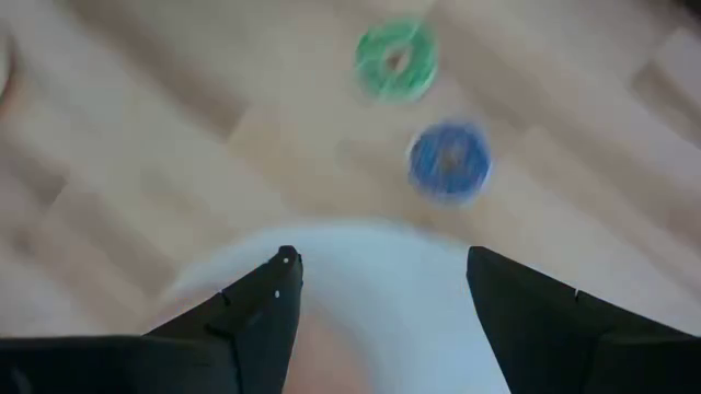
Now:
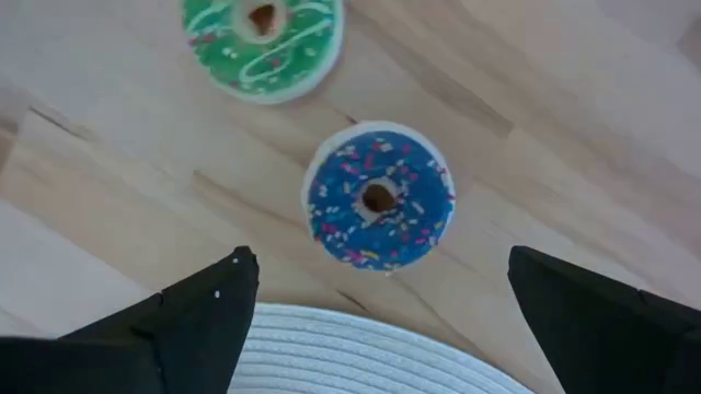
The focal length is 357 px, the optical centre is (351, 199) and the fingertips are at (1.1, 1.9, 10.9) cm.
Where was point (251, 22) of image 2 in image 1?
[388, 63]
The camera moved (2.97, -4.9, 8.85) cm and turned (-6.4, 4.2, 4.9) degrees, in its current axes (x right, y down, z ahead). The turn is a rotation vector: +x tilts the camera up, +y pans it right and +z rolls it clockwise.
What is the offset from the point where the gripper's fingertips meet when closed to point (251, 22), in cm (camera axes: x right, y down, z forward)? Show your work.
Match in image 1: (388, 63)
Lens distortion: small
With the camera's turn undone = (388, 63) rotated by (6.4, -4.2, -4.9) degrees = (349, 14)
Shift in x = 349 - 251 = 98 px
Pixels from centre = 349 - 351 = -2 px
Depth = (focal length · move right - pixels from centre · move ahead) / shift = (357 · 2.97 - (-2) · 8.85) / 98 = (1060.29 - (-17.7)) / 98 = 1077.99 / 98 = 11.0 cm
Right of the camera = (x - centre x) · depth / focal length = (251 - 351) · 11.0 / 357 = -3.1 cm
Down from the camera = (y - centre y) · depth / focal length = (22 - 199) · 11.0 / 357 = -5.5 cm
Offset = (right, down, depth) - fingertips = (-3.1, -5.5, 11.0) - (1.1, 1.9, 10.9) = (-4.2, -7.4, 0.1) cm
If I closed now, would that point be between the fingertips? no
